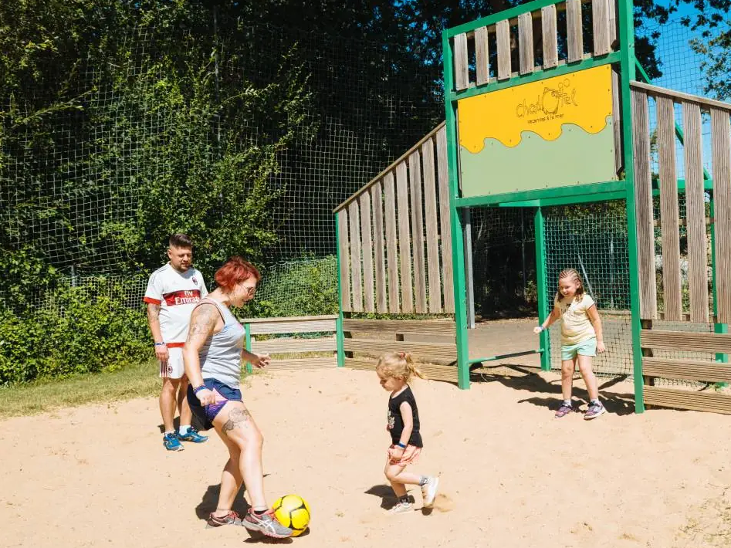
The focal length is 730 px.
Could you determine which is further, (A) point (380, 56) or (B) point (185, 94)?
(A) point (380, 56)

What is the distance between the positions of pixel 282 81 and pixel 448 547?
35.5 ft

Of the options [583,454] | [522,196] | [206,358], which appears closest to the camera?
[206,358]

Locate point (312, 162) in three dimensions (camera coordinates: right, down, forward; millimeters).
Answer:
(-1010, -2117, 13787)

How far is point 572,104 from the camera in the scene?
6.75 metres

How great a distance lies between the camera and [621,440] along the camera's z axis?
5.68 metres

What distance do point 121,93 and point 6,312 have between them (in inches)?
150

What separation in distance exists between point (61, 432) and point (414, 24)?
1271 centimetres

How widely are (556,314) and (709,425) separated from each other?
1640 mm

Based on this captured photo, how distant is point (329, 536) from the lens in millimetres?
4220

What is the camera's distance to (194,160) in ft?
37.6

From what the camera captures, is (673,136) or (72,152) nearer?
(673,136)

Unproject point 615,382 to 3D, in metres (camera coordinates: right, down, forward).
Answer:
(2.64, 1.14, 7.64)

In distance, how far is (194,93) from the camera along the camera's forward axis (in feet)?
38.8

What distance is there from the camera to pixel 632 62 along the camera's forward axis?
252 inches

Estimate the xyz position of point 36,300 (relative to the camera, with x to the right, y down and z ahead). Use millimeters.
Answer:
(-4547, 368, 10066)

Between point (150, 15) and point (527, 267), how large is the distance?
32.3ft

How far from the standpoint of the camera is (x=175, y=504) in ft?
15.8

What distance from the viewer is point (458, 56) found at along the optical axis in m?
7.76

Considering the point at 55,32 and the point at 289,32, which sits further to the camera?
the point at 289,32

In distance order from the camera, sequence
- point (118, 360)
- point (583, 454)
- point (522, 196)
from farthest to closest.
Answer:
1. point (118, 360)
2. point (522, 196)
3. point (583, 454)

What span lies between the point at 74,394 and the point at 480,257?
10.2 metres

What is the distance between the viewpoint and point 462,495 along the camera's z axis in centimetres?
473
